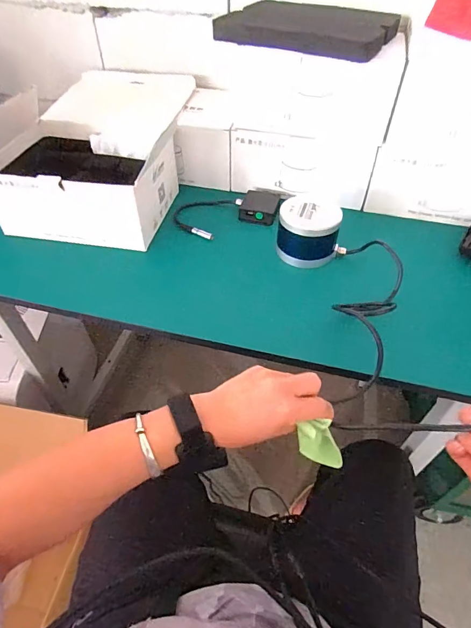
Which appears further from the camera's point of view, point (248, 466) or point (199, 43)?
point (248, 466)

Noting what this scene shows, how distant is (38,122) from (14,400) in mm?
597

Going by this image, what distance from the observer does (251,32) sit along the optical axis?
603mm

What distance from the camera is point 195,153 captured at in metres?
0.749

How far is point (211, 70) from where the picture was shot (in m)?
0.804

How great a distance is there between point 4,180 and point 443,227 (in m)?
0.755

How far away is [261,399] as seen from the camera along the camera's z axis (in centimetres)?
35.9

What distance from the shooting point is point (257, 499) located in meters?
1.076

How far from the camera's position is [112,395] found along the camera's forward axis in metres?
1.251

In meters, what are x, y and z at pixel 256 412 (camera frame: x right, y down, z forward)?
(0.019, 0.092, 0.357)

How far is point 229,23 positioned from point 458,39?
33.6cm

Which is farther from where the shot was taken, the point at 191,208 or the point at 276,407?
the point at 191,208

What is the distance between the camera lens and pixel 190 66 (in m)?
0.822

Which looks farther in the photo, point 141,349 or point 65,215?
point 141,349

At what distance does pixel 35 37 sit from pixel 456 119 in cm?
89.2

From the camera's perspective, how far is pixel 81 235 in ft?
2.128

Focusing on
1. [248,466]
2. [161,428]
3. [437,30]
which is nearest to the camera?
[161,428]

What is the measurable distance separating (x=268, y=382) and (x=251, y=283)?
379mm

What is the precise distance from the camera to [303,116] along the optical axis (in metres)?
0.658

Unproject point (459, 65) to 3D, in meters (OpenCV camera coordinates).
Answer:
(0.325, -0.361, 0.555)

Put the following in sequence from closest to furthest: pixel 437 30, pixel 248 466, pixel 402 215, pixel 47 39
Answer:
pixel 437 30 → pixel 402 215 → pixel 47 39 → pixel 248 466

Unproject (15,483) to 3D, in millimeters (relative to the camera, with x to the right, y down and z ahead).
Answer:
(-182, 141, 317)

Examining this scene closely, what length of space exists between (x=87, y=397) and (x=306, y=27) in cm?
106.4
